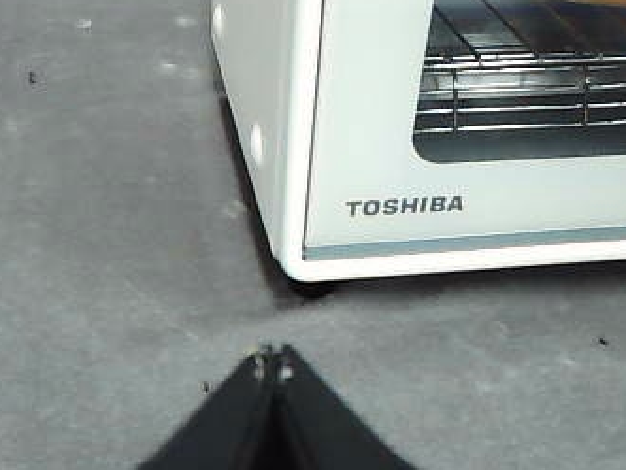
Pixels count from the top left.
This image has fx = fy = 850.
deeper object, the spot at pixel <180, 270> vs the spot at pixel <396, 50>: The spot at pixel <180, 270>
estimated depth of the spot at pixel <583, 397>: 11.7 in
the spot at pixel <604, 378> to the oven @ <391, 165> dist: 4.3 in
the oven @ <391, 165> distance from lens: 10.9 in
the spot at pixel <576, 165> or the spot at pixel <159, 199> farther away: The spot at pixel <159, 199>
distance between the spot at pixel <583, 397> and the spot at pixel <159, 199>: 7.5 in
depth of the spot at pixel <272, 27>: 10.9 in
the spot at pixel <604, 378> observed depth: 12.0 in
